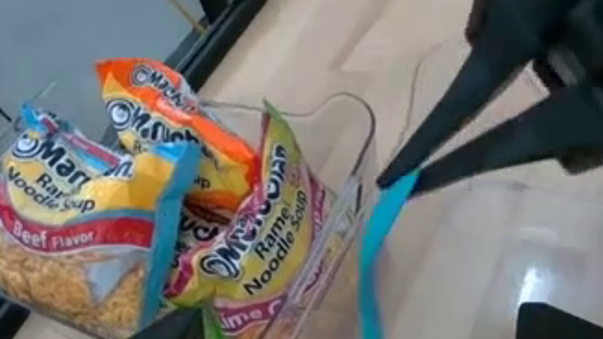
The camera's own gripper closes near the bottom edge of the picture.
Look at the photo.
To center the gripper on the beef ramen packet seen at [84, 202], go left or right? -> Left, judging by the image.
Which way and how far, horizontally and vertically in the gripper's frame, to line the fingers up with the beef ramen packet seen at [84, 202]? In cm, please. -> The gripper should go 12.8cm to the left and 4.7cm down.
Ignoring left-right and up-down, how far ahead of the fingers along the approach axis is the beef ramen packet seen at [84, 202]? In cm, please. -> Approx. 21.0cm.
